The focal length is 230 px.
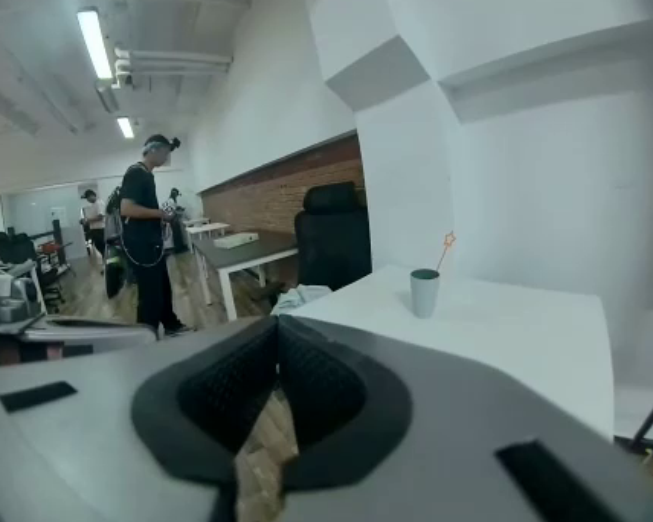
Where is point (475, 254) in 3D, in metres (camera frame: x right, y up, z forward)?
(0.636, 0.005, 0.948)

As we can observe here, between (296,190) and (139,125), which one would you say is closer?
(296,190)

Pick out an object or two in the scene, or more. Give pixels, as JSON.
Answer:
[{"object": "star stick", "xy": [449, 238]}]

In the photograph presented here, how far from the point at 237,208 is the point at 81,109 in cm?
378.8

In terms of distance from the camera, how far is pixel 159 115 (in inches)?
113.00

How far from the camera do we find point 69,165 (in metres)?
2.688

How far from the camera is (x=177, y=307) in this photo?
2.293 meters

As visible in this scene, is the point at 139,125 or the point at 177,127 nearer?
the point at 139,125

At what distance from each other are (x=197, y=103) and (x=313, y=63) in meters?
3.398

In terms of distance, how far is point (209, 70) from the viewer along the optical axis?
185.0 cm

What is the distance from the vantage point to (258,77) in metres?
1.519

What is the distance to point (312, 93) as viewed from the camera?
46.09 inches

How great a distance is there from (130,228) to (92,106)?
392.0cm

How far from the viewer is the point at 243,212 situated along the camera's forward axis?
290.1 cm

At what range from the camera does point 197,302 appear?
2382mm

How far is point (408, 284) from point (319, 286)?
0.589m

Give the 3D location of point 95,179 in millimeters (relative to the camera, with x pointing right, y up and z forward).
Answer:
(-4846, 1464, 3129)

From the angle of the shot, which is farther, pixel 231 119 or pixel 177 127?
pixel 177 127
